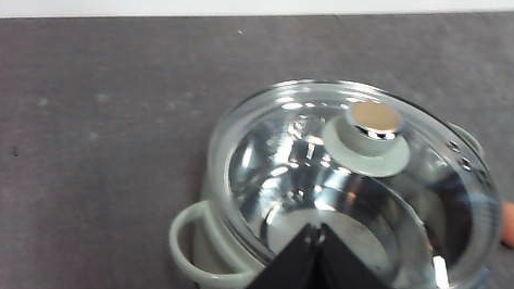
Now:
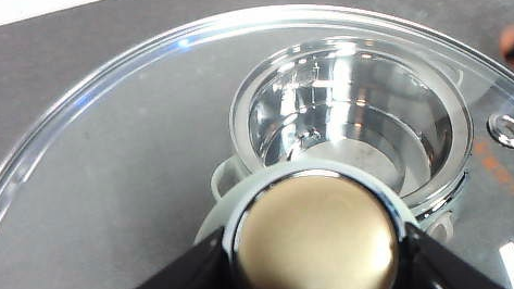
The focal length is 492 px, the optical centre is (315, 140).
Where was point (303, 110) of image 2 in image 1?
[294, 165]
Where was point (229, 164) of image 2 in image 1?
[196, 211]
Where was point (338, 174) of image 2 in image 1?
moved
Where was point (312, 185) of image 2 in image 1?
moved
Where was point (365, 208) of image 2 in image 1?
moved
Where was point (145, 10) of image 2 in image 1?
[123, 36]
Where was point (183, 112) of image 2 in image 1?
[142, 148]
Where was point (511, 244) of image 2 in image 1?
out of view
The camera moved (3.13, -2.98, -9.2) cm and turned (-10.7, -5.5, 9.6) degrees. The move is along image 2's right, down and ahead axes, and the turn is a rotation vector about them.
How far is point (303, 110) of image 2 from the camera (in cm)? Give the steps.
In image 1: (294, 165)
Lens distortion: small
Without the rotation = (294, 165) rotated by (10.7, 5.5, -9.6) degrees = (338, 72)
Parallax in y = 72 - 110 = -38 px
Pixels from centre = 72 - 140 = -68 px
Depth = (focal length * move down - pixels from centre * move ahead) / parallax = (492 * (-2.98) - (-68) * (-9.2)) / (-38) = (-1466.16 - 625.6) / (-38) = -2091.76 / (-38) = 55.0 cm
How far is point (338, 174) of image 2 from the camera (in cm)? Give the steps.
In image 1: it moved, so can't triangulate
Depth by eye ~ 12.1 cm
